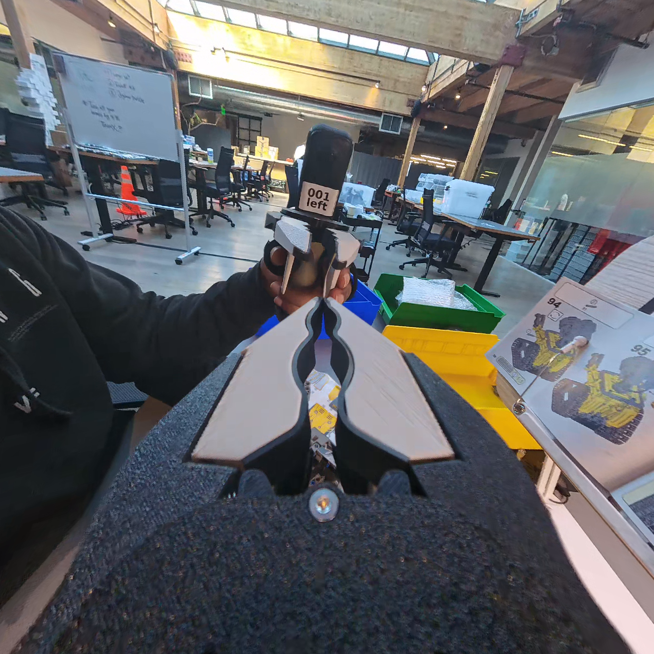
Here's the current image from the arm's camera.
- If you measured from the camera, would the spot at pixel (x=556, y=133) or the blue bin at (x=361, y=304) be closer?
- I'd say the blue bin at (x=361, y=304).
- Using depth, how far is the spot at pixel (x=58, y=71) from the whiteboard at (x=120, y=106)?
- roughly 0.5 m
- Which is the closer of the two, the green bin at (x=438, y=311) or the whiteboard at (x=120, y=106)?
- The closer one is the green bin.
- What's the distance from my viewpoint to the spot at pixel (x=227, y=184)?
- 4.3 m.
